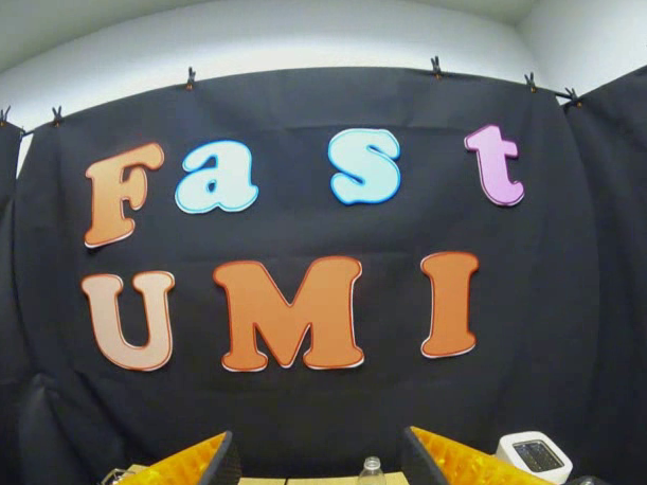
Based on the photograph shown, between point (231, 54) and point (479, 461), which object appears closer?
point (479, 461)

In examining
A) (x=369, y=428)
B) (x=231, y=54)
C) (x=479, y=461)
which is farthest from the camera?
(x=231, y=54)

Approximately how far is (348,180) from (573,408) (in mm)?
986

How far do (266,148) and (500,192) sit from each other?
58.7 centimetres

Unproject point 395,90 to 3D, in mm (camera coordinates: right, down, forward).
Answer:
(189, -462, 804)

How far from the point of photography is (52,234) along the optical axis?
31.83 inches

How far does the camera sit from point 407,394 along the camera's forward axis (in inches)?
27.70

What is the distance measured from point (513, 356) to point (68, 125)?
1.622 m

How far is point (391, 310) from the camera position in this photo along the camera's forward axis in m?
0.723

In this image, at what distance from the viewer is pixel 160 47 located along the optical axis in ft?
3.180

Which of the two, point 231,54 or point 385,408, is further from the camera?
point 231,54

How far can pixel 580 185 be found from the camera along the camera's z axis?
0.772 m

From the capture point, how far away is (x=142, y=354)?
28.75 inches

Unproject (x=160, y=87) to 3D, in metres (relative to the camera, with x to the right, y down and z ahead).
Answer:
(-0.509, -0.589, 0.899)

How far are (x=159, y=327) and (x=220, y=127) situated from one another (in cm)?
59.7

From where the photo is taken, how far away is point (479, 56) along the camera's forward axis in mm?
907

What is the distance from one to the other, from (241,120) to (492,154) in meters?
0.644

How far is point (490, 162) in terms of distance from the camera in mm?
773

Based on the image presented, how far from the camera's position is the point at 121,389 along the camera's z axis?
71.5 cm

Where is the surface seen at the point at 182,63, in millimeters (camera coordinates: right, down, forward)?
(-463, -717, 937)

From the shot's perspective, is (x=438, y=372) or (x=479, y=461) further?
(x=438, y=372)

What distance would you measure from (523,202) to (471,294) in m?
0.313

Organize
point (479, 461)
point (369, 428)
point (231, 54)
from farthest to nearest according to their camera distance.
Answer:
1. point (231, 54)
2. point (369, 428)
3. point (479, 461)
